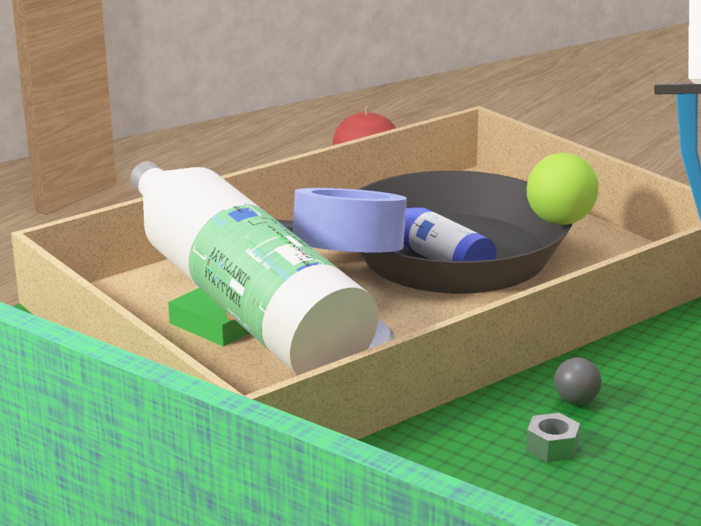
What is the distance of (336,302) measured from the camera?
112.5 cm

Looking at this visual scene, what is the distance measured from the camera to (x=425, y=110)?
15.657 feet

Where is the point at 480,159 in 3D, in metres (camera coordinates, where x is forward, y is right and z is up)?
(1.697, 0.156, 0.123)

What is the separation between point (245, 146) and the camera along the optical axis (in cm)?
447.3

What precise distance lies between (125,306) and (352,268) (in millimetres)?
235

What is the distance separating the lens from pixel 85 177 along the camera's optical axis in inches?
160.36

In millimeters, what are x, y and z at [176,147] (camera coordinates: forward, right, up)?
(4465, -548, 362)

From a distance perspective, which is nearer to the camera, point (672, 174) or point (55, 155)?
point (55, 155)

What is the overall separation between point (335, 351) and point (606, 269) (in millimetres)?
287

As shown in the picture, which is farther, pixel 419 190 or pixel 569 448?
pixel 419 190

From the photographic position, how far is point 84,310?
1264 millimetres

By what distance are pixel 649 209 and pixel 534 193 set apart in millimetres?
158

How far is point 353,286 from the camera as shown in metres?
1.132

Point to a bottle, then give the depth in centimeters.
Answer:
[255, 267], 115.9 centimeters

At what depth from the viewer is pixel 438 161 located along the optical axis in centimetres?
166.4

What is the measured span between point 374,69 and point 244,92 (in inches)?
20.45

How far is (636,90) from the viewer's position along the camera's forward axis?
495.4 centimetres

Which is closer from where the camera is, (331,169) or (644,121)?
(331,169)
